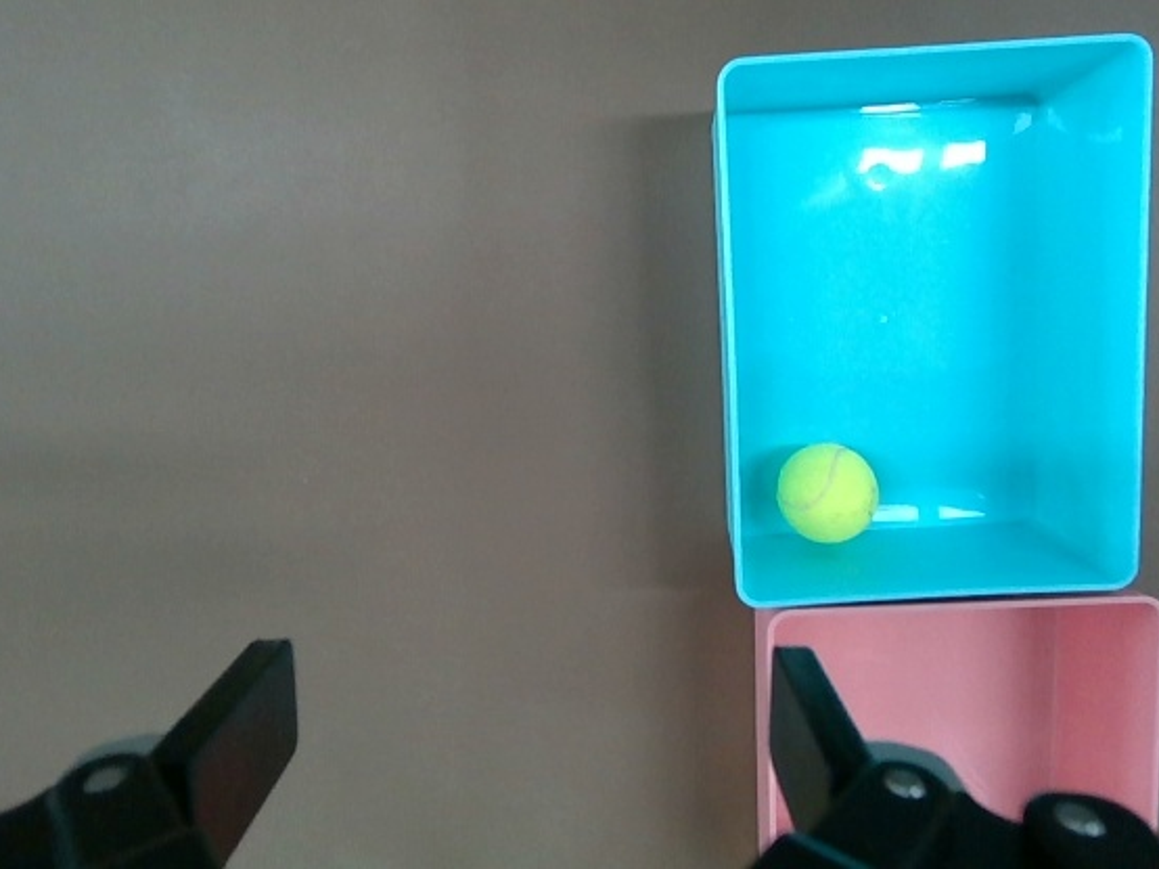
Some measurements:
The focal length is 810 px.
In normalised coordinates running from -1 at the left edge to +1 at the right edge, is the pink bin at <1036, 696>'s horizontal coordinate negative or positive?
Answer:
Positive.
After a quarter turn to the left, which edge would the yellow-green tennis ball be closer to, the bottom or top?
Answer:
Top.
